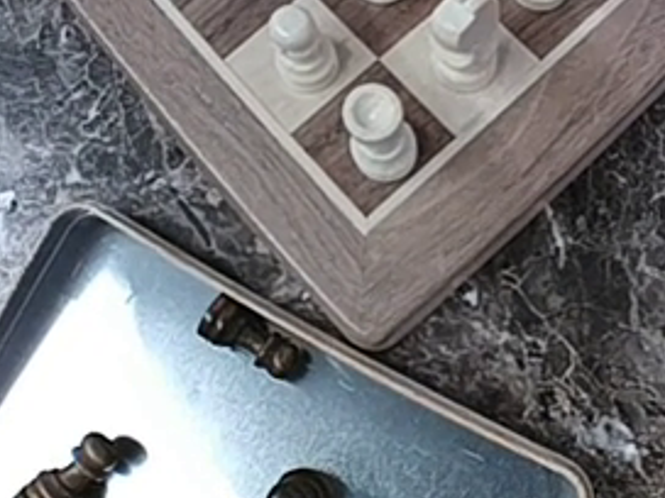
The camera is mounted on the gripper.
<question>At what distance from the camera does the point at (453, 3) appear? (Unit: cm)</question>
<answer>That's 17.7 cm.</answer>
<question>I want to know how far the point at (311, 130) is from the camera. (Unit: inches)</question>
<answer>8.5 in from the camera.</answer>
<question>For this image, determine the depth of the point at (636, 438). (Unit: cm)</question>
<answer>Looks like 21.2 cm.</answer>
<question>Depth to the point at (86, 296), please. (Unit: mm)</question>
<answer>242 mm.</answer>
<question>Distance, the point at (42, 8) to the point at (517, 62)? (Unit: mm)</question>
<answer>About 161 mm.</answer>
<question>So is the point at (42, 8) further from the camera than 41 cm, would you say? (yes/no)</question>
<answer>No</answer>
